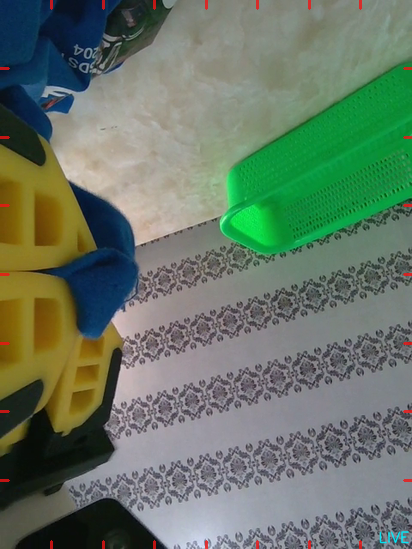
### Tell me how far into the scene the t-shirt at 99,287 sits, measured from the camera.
7.7 cm

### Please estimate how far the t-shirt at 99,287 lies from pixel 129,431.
71.4 cm

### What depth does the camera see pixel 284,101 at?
45.4 cm

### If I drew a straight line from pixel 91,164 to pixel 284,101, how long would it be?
27.9 cm

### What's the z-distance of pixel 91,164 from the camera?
47.3 cm

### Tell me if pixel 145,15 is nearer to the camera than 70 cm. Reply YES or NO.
YES

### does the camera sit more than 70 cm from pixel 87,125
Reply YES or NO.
NO

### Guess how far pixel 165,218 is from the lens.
65.9 cm

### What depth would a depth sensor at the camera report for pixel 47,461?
13.6 cm

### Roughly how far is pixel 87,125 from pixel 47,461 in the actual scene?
38.1 cm

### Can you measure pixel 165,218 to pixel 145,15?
39.2 cm

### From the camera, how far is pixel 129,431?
69.5 cm

